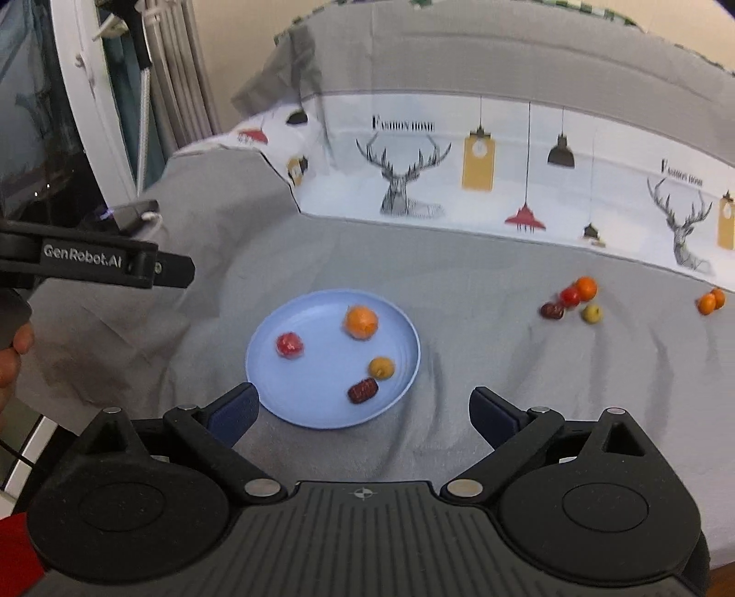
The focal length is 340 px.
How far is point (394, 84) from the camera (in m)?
0.571
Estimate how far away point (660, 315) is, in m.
0.386
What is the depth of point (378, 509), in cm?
5.3
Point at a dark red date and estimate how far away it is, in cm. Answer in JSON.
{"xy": [361, 392], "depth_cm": 34.7}
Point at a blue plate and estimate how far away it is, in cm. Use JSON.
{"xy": [304, 390], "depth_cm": 36.6}
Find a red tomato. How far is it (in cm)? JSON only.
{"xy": [289, 345], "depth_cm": 38.7}
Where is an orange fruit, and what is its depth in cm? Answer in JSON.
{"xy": [361, 322], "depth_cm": 40.4}
